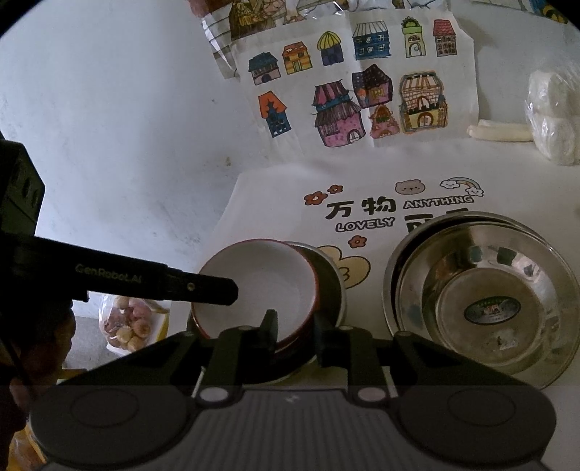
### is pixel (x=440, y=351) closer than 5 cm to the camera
Nope

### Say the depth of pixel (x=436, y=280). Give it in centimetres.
Approx. 19.6 cm

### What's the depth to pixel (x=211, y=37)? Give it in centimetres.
Approx. 30.3 cm

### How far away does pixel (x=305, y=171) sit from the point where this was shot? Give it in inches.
Approx. 16.2 in

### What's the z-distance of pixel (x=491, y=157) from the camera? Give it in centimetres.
Approx. 29.8 cm

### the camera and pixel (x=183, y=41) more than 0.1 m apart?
Yep

